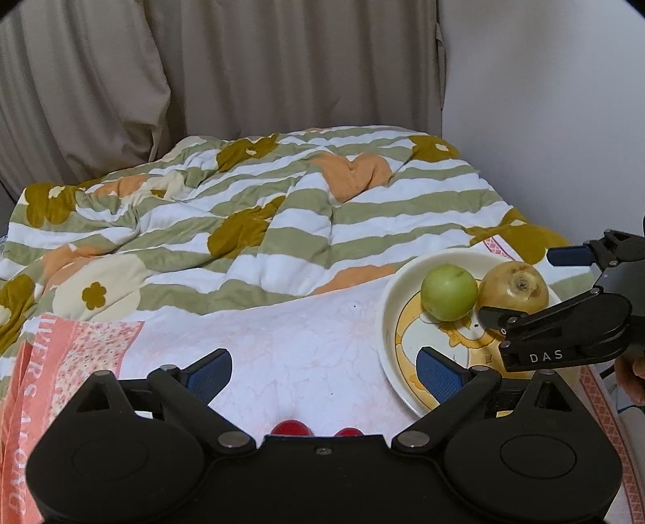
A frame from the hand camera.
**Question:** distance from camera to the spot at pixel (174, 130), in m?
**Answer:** 1.087 metres.

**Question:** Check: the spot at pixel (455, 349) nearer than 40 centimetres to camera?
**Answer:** Yes.

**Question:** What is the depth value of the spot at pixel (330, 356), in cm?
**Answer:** 25.7 centimetres.

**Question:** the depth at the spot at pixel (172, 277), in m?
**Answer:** 0.599 metres.

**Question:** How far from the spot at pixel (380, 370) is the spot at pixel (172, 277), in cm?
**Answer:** 51.6 centimetres.

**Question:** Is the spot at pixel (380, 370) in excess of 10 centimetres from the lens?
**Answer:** Yes.

